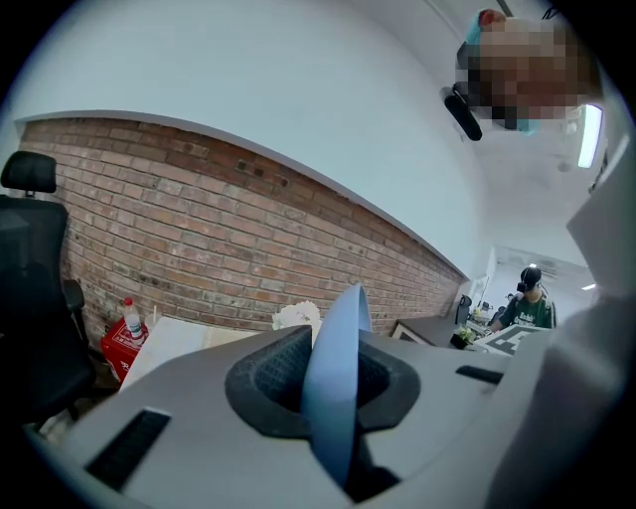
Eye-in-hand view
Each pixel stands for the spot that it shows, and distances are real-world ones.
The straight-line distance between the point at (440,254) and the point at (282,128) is 1478mm.
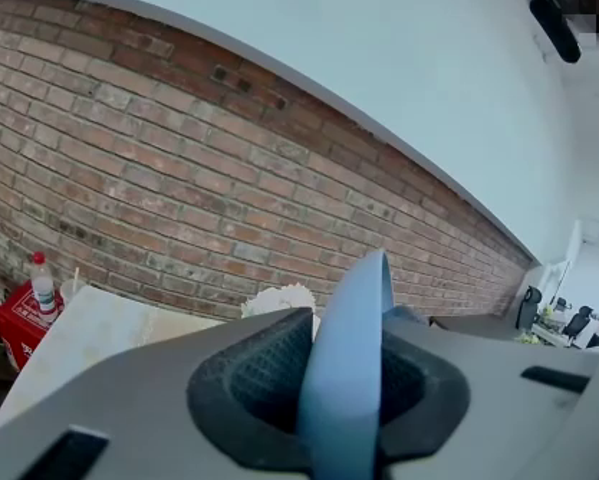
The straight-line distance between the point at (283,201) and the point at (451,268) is 1141mm.
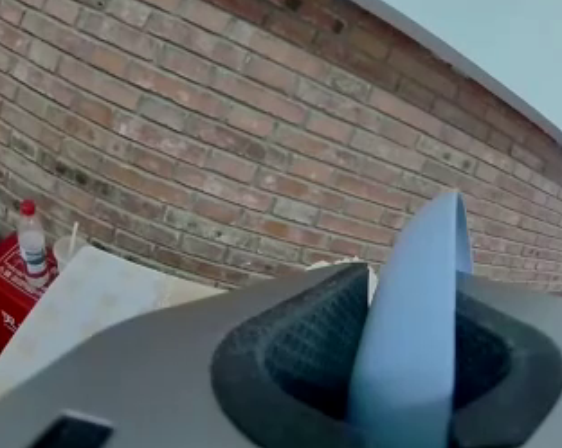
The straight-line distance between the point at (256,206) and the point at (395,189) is 388mm.
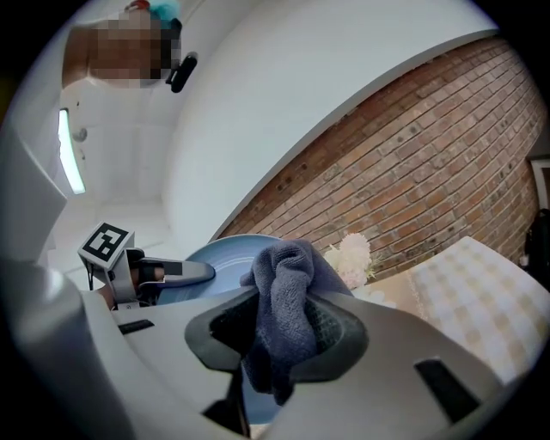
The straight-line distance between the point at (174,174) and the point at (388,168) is 2231mm.
